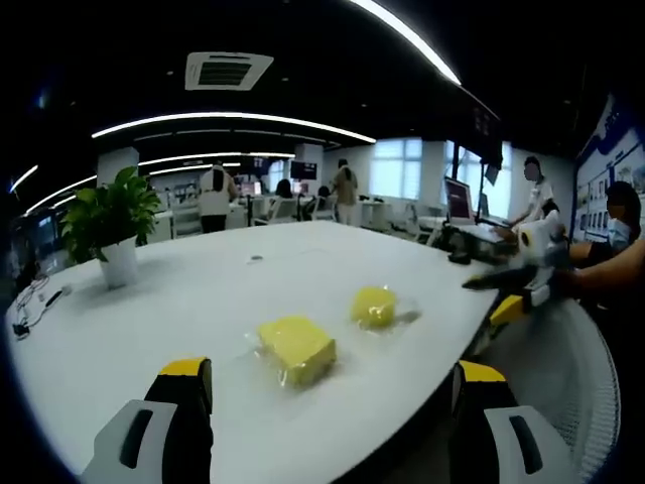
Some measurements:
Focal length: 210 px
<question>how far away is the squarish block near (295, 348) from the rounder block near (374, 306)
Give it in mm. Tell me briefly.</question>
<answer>Somewhere around 152mm.</answer>
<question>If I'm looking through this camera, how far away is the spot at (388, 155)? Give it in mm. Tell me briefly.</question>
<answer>4743mm, roughly.</answer>
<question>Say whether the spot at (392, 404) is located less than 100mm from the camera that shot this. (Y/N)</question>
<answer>N.</answer>
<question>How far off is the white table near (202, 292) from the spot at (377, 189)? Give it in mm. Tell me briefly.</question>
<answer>It's about 5263mm.</answer>
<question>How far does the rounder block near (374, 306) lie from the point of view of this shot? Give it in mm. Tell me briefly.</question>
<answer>Close to 333mm.</answer>
